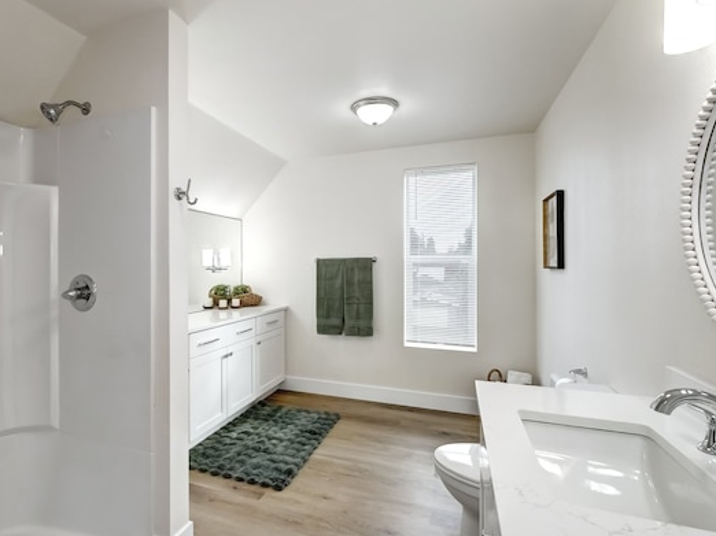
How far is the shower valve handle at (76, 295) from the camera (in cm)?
169.2
